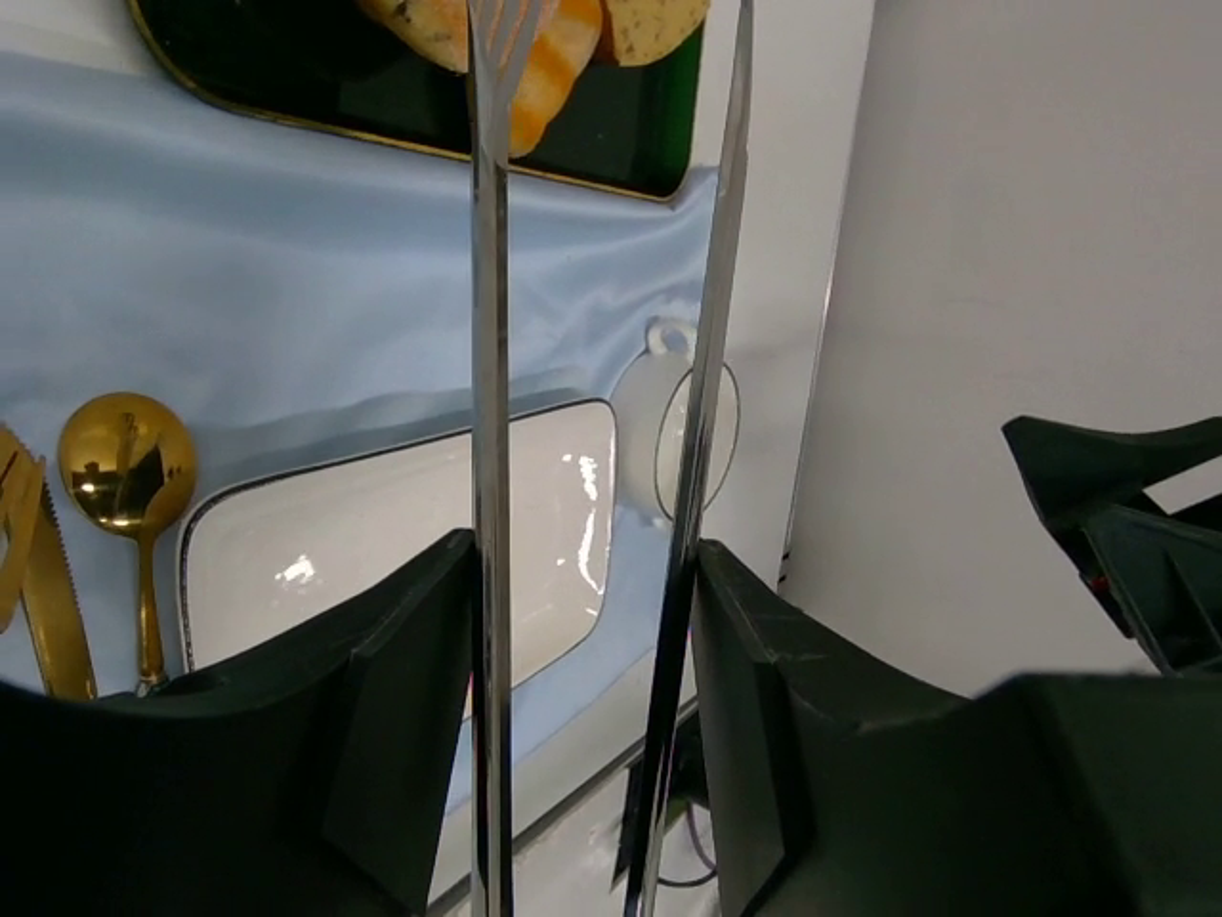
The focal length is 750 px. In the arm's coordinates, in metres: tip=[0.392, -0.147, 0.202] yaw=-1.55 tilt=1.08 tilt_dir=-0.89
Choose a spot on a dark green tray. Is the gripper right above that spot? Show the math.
Dark green tray: pixel (291, 62)
Where the gripper would land: (143, 417)
Gap right in the picture: about 0.066 m
Gap up in the picture: about 0.116 m
Picture right, in the arm's axes = (cos(yaw), sin(yaw)) = (cos(-1.55), sin(-1.55)) = (0.021, -1.000)
Picture up, in the arm's axes = (-sin(yaw), cos(yaw)) = (1.000, 0.021)
Move = gap right * picture right + gap up * picture up = 0.066 * (0.021, -1.000) + 0.116 * (1.000, 0.021) = (0.117, -0.064) m
New position = tip + move = (0.392, -0.147) + (0.117, -0.064) = (0.509, -0.211) m
Length of the move = sqrt(0.117^2 + (-0.064)^2) = 0.133 m
Lined up (within 0.02 m)? 0.133 >= 0.02, so no
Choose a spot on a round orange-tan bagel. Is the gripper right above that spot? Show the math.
Round orange-tan bagel: pixel (430, 27)
Where the gripper would land: (143, 417)
Gap right in the picture: about 0.092 m
Gap up in the picture: about 0.125 m
Picture right, in the arm's axes = (cos(yaw), sin(yaw)) = (cos(-1.55), sin(-1.55)) = (0.021, -1.000)
Picture up, in the arm's axes = (-sin(yaw), cos(yaw)) = (1.000, 0.021)
Move = gap right * picture right + gap up * picture up = 0.092 * (0.021, -1.000) + 0.125 * (1.000, 0.021) = (0.127, -0.089) m
New position = tip + move = (0.392, -0.147) + (0.127, -0.089) = (0.519, -0.236) m
Length of the move = sqrt(0.127^2 + (-0.089)^2) = 0.155 m
Lined up (within 0.02 m)? 0.155 >= 0.02, so no
